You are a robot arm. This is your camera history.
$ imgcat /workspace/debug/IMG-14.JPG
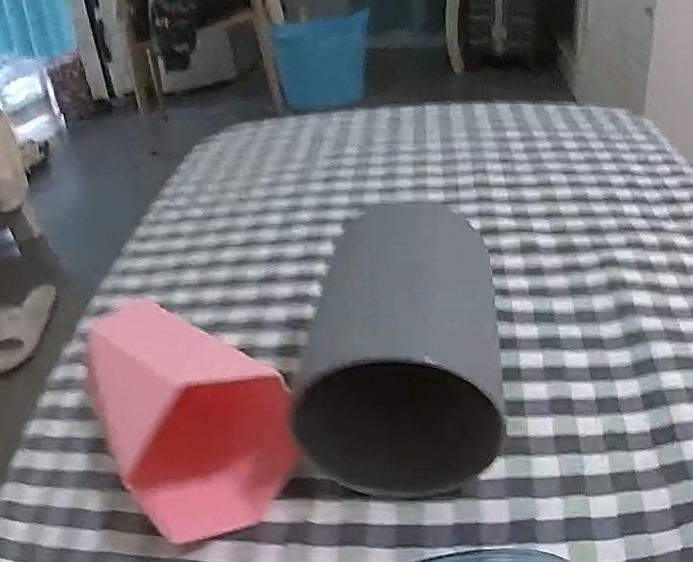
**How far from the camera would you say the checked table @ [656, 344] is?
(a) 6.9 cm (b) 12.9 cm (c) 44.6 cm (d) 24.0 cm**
d

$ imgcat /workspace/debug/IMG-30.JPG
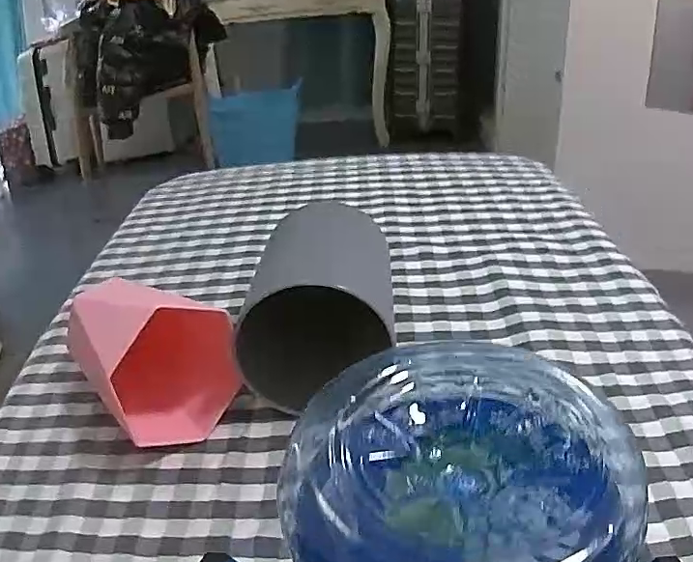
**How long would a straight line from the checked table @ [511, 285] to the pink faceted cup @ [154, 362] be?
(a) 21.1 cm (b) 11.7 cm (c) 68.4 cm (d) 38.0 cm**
a

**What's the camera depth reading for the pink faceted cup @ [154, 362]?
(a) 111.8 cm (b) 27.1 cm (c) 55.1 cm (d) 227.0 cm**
b

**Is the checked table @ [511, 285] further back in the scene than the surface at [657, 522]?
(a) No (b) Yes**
b

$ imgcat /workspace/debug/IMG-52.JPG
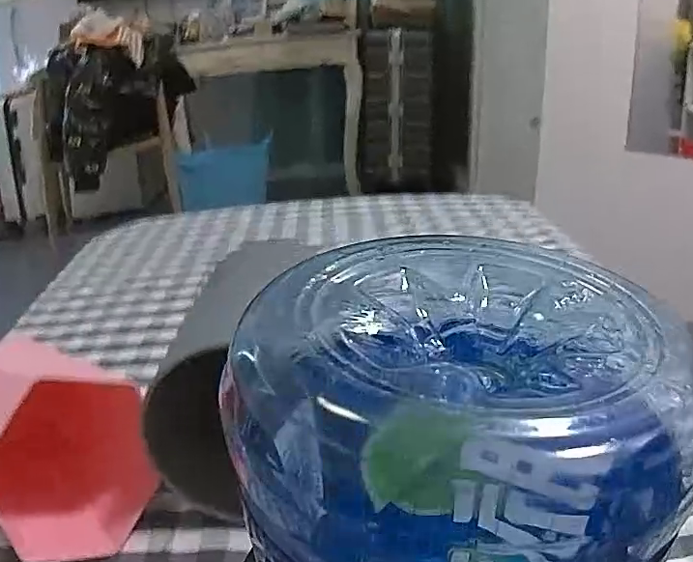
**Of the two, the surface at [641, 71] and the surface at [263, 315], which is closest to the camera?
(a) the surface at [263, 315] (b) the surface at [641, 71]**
a

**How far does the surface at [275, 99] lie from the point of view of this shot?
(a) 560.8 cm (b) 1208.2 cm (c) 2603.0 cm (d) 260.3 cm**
d

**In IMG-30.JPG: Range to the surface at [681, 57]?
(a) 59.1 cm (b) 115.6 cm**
b

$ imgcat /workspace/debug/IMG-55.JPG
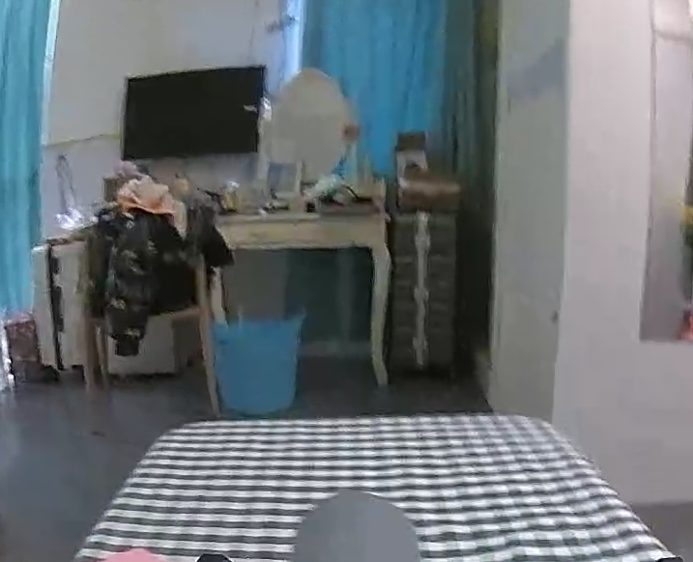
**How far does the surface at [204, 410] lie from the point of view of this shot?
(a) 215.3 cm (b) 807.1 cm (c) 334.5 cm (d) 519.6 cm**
a

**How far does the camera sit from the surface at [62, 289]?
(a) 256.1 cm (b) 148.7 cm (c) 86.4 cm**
a

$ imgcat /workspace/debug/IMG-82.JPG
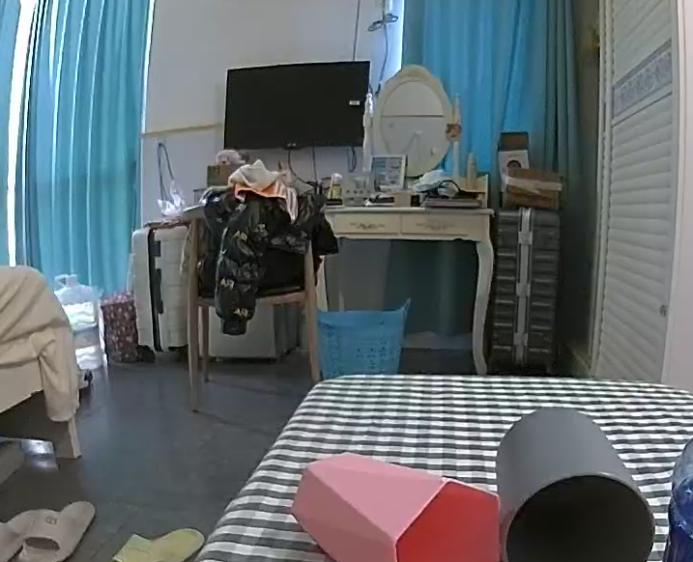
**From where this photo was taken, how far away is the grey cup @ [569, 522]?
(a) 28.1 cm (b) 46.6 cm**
a

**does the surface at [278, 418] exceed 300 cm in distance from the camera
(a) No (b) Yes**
a

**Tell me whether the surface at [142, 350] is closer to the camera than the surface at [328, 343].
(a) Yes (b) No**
b

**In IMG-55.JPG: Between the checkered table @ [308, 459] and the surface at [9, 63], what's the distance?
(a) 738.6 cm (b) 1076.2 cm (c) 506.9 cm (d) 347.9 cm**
d

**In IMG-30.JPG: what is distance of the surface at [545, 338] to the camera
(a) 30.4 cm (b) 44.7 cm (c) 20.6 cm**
a

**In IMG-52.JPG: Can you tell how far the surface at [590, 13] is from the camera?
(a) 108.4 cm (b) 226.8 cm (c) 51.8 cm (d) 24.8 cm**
a

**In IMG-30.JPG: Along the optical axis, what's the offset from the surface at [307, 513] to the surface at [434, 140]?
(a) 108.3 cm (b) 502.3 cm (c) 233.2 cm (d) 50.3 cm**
c

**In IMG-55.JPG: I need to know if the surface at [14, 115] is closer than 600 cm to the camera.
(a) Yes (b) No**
a

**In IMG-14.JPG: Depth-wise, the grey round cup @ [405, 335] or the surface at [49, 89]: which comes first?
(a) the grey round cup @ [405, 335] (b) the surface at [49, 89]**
a

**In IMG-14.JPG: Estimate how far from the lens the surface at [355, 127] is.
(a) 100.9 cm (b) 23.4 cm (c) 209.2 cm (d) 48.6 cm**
d

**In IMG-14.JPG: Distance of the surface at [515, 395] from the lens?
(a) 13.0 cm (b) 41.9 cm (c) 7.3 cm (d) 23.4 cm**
d

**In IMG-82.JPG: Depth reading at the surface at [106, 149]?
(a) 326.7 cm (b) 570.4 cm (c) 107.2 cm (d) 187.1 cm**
a

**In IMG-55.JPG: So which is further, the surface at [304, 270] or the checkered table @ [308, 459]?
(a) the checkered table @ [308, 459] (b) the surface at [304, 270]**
b

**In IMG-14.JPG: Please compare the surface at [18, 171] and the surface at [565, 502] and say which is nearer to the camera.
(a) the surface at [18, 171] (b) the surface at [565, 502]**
b

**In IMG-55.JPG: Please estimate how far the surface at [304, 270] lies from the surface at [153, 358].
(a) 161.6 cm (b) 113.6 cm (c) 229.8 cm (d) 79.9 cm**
d

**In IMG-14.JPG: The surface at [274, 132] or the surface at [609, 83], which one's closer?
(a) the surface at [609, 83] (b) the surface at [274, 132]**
b

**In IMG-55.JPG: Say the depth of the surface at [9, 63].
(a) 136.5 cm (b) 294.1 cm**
b

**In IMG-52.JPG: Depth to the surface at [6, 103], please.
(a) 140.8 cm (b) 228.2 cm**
b

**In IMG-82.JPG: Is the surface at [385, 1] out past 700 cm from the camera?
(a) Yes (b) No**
b

